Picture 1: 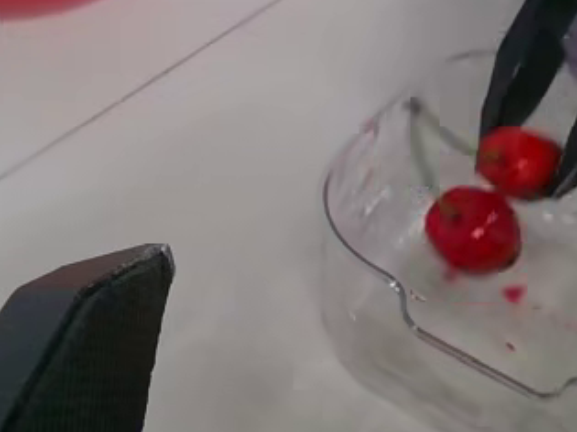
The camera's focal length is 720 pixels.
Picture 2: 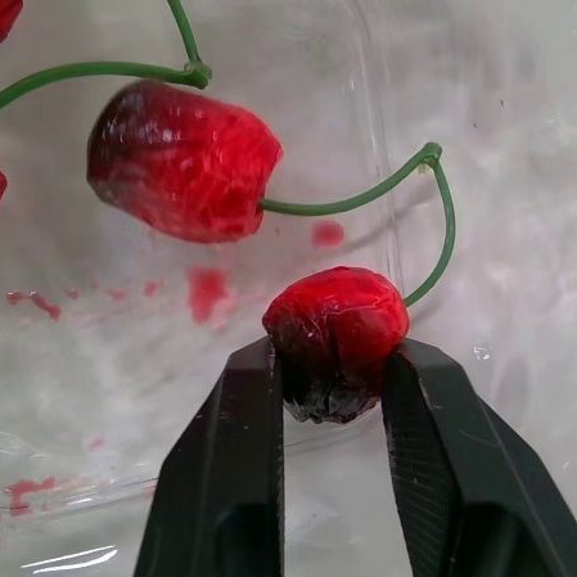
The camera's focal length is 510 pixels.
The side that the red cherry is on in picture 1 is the right.
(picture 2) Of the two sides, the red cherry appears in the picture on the left.
